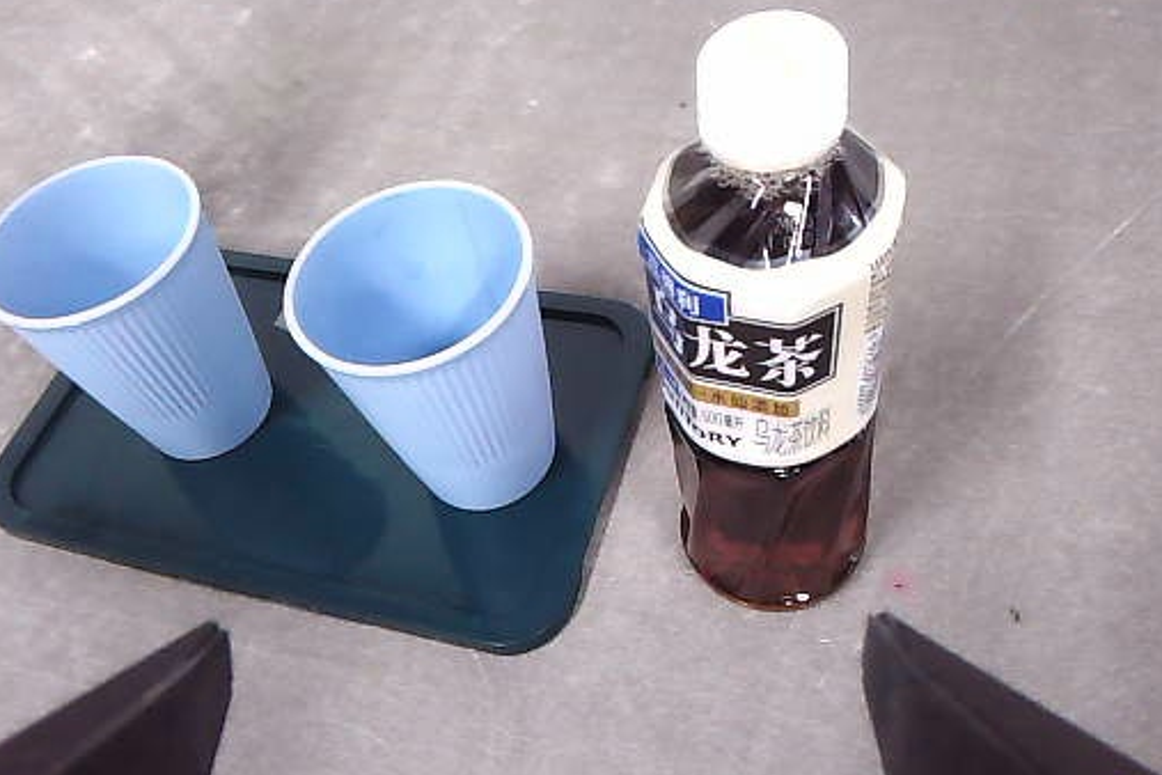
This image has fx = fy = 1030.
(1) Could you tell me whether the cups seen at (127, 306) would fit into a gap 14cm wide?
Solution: yep
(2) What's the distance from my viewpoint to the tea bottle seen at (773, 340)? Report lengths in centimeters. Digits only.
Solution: 23.8
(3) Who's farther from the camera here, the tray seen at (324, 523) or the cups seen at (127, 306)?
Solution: tray
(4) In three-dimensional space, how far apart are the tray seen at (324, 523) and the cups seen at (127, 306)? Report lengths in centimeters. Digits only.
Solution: 11.3
